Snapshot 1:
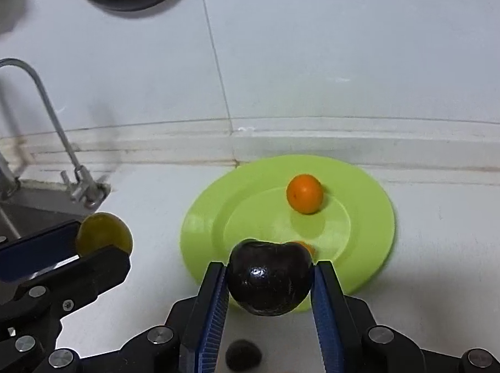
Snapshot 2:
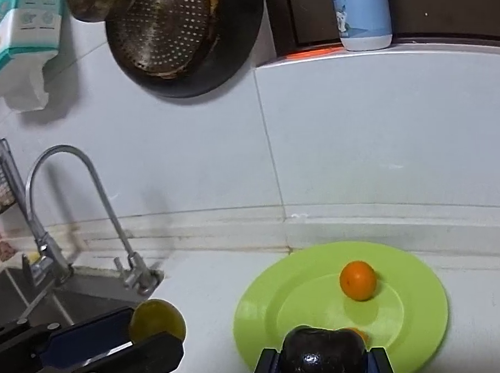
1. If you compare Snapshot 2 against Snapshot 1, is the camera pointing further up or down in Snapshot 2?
Up.
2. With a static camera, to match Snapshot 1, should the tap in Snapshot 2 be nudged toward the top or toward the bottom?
Toward the top.
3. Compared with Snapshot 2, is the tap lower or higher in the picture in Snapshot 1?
Higher.
